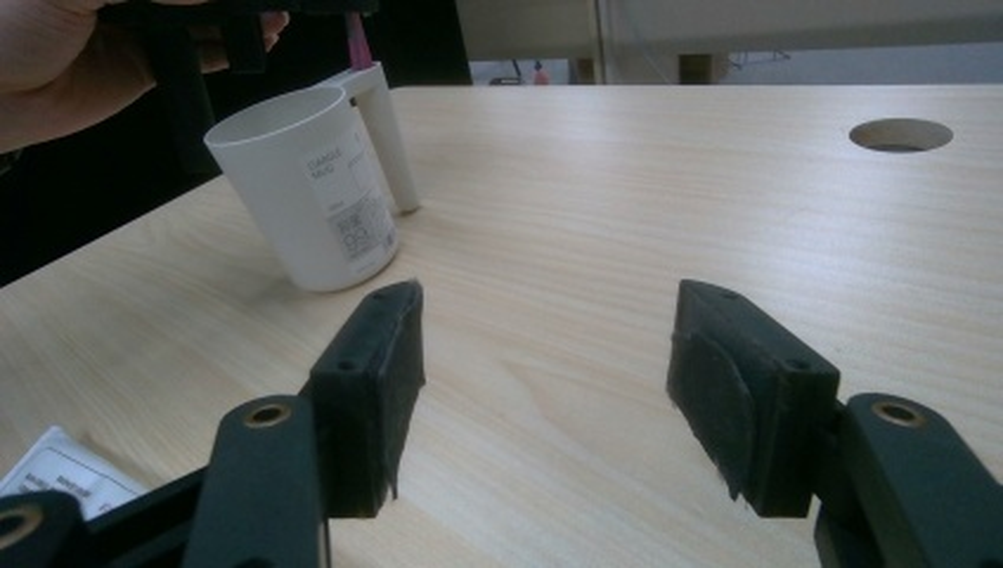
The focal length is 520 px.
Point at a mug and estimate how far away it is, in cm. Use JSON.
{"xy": [311, 197], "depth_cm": 25.9}
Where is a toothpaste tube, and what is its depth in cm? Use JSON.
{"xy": [60, 472], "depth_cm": 20.3}
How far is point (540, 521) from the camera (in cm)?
16.3
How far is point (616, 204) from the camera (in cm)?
30.7
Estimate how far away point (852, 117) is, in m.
0.332
